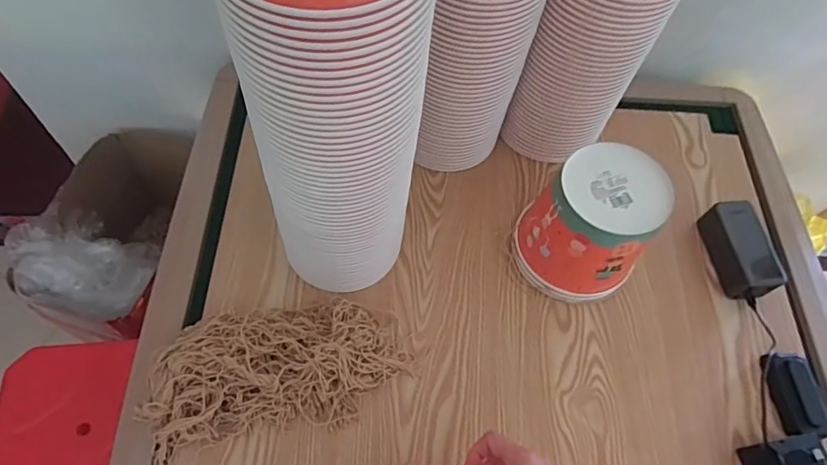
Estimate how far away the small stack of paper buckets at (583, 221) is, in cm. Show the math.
Edges: (640, 149), (543, 290)
Actual size ≈ 22.0 cm
Size in the image = √((640 - 543)² + (290 - 149)²) = 171 px
Focal length ≈ 510 px
Depth = focal length × actual size / size in the image = 510 × 22.0 / 171 = 65.6 cm
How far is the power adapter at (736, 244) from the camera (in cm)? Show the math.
Edges: (719, 202), (762, 296)
Actual size ≈ 14.4 cm
Size in the image = √((762 - 719)² + (296 - 202)²) = 103 px
Depth = focal length × actual size / size in the image = 510 × 14.4 / 103 = 71.3 cm
